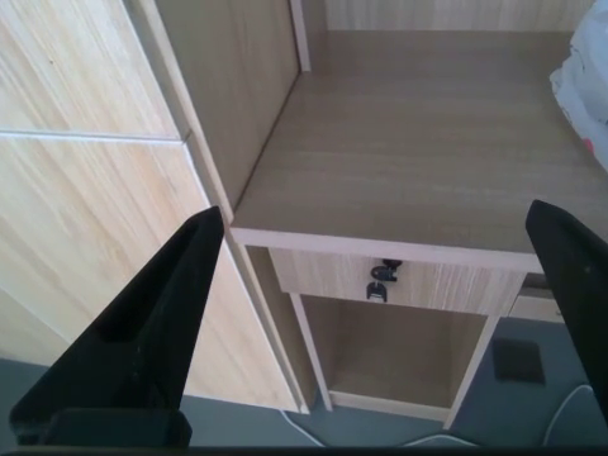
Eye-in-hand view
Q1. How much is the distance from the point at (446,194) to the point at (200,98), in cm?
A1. 26.7 centimeters

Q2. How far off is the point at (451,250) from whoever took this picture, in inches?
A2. 15.8 inches

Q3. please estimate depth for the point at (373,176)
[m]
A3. 0.476 meters

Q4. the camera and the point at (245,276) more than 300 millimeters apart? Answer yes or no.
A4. yes

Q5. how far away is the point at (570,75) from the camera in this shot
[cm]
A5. 45.0 centimeters

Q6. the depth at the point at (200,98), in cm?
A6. 37.7 centimeters

